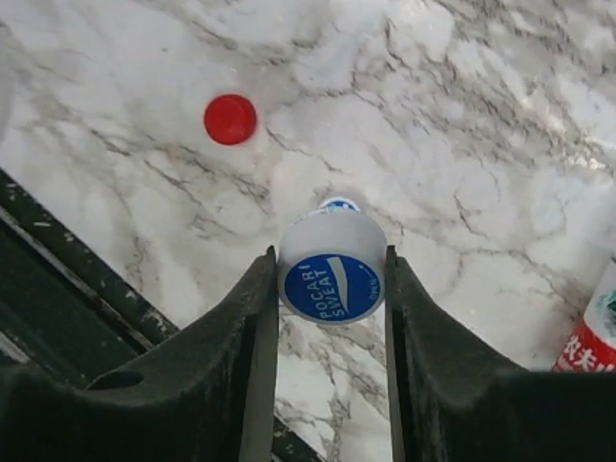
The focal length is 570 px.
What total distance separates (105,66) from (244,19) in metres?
0.099

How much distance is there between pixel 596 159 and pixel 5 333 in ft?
1.392

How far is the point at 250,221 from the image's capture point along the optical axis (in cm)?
38.0

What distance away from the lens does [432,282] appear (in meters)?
0.364

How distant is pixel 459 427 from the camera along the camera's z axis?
0.155 ft

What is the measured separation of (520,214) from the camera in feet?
1.122

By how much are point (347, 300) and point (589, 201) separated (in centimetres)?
24.4

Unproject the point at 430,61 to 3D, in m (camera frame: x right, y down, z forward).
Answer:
(0.073, -0.101, 0.331)

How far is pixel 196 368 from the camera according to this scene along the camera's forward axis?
80 mm

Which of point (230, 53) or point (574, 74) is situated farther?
point (230, 53)

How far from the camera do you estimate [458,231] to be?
1.157 ft

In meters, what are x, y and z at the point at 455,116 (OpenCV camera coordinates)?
(0.089, -0.069, 0.336)

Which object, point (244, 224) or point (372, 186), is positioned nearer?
point (372, 186)

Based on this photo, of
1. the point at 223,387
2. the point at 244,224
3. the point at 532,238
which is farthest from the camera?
the point at 244,224

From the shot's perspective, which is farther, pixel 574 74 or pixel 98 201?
pixel 98 201

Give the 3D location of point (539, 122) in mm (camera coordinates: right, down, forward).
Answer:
(138, -64, 326)

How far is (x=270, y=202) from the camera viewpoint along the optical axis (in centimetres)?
37.4

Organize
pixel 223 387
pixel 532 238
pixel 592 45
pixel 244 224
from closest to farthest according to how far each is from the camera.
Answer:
pixel 223 387
pixel 592 45
pixel 532 238
pixel 244 224

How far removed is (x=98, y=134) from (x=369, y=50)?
0.189m

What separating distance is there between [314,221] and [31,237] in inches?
13.11

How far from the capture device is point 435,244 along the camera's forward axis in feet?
1.173

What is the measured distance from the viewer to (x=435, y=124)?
339 millimetres

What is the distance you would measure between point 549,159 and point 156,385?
1.023ft
